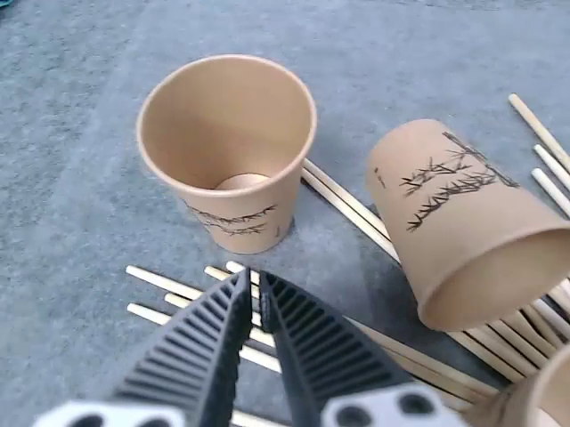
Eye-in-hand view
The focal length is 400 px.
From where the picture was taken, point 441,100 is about 274 mm away.
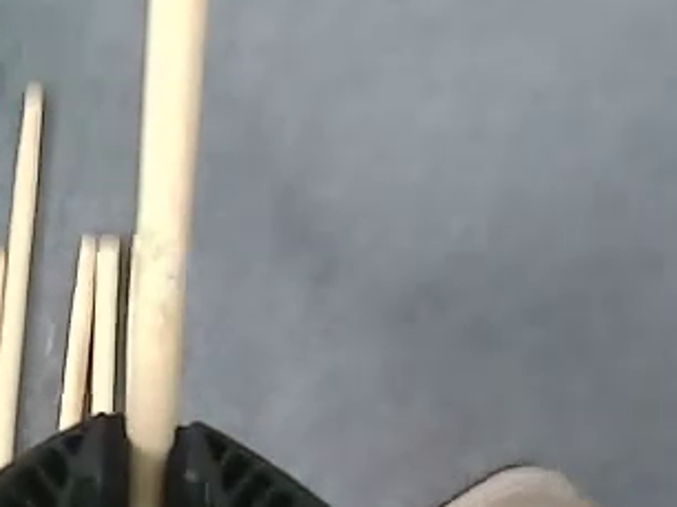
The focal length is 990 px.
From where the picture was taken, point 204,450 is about 126 mm away.
